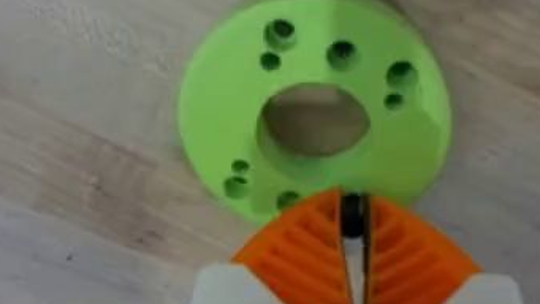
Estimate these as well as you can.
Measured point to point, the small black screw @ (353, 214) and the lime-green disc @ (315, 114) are 1.6 inches apart.
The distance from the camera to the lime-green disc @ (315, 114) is 8.1 inches.
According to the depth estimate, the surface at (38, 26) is 8.1 inches from the camera.
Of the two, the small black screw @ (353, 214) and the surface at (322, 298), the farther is the small black screw @ (353, 214).
